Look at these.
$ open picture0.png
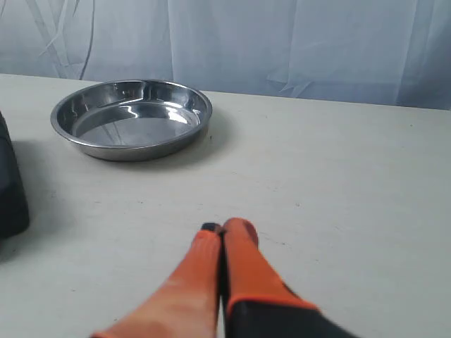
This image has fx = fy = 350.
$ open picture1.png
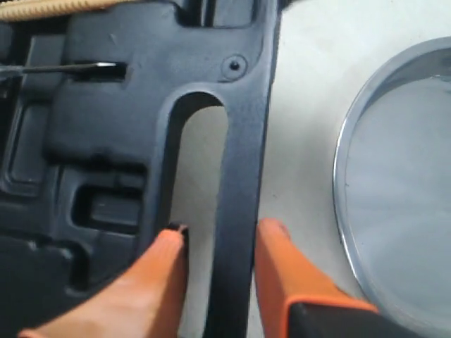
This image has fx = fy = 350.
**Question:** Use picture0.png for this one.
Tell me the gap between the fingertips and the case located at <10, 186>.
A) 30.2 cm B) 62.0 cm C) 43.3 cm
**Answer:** A

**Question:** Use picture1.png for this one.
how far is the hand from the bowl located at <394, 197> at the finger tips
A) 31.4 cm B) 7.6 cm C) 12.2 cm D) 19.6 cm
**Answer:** D

